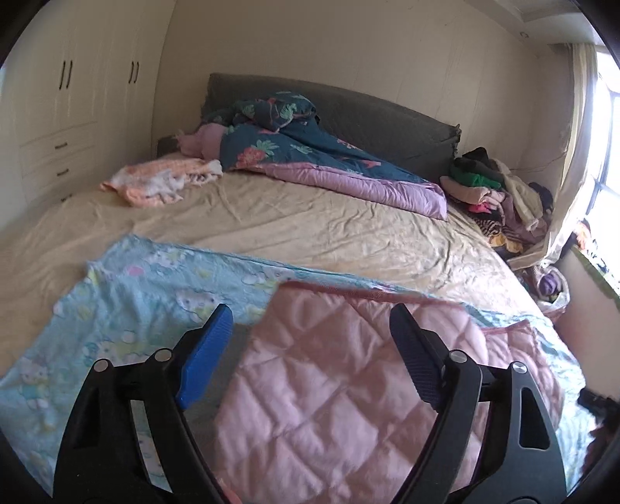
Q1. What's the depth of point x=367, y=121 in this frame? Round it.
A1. 1.63 meters.

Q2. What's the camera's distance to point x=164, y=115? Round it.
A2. 1.82 meters.

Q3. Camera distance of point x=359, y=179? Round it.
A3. 1.10 meters.

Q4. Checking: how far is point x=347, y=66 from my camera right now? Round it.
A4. 1.58 meters.

